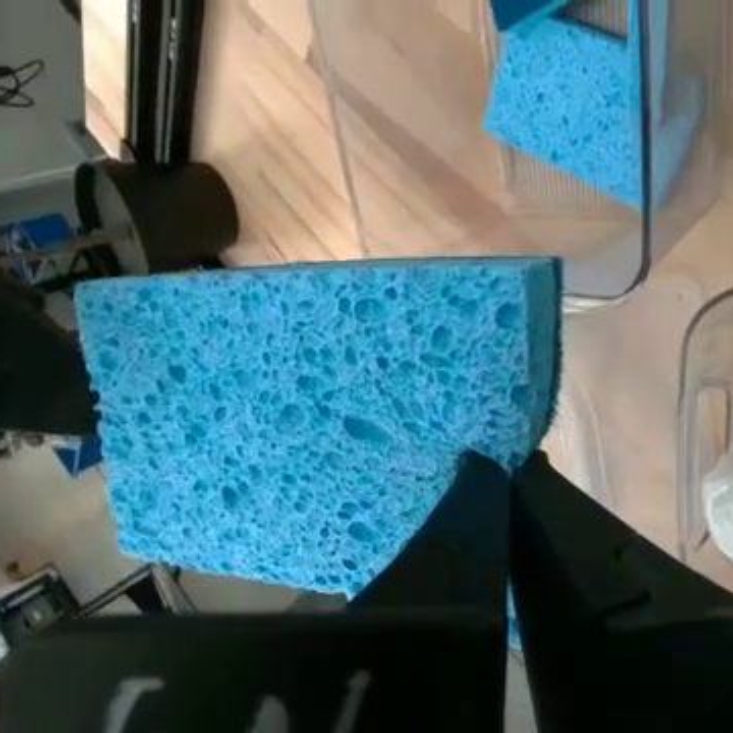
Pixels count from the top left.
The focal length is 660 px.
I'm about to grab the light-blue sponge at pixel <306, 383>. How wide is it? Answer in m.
0.059 m.
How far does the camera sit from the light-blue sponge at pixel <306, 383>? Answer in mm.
114 mm.
